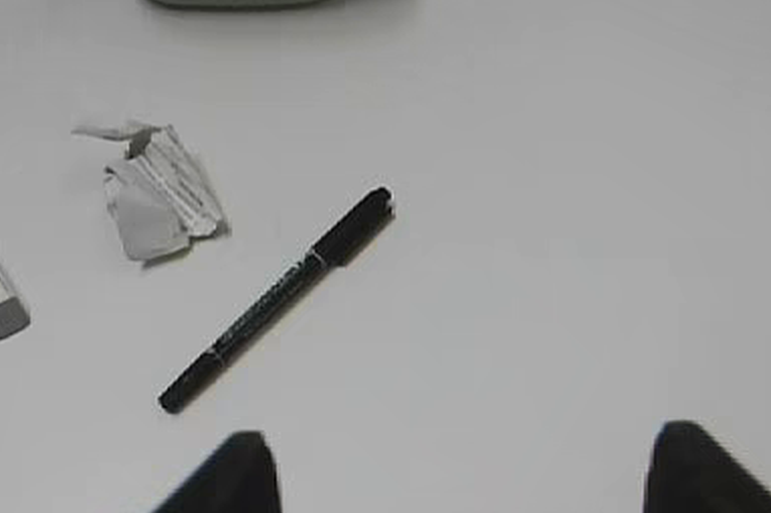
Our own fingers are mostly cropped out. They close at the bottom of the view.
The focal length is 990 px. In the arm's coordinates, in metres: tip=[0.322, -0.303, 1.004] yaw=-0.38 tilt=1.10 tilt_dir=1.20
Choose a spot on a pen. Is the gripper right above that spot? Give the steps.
Pen: at (277, 297)
Going straight down, the gripper lands: below the picture
Error right in the picture ≈ -0.077 m
Error up in the picture ≈ 0.202 m
Picture right, in the arm's axes = (cos(yaw), sin(yaw)) = (cos(-0.38), sin(-0.38)) = (0.929, -0.371)
Picture up, in the arm's axes = (-sin(yaw), cos(yaw)) = (0.371, 0.929)
Move = error right * picture right + error up * picture up = -0.077 * (0.929, -0.371) + 0.202 * (0.371, 0.929) = (0.003, 0.216) m
New position = tip + move = (0.322, -0.303) + (0.003, 0.216) = (0.325, -0.087) m
Length of the move = sqrt(0.003^2 + 0.216^2) = 0.216 m
Lined up (within 0.02 m)? 0.216 >= 0.02, so no
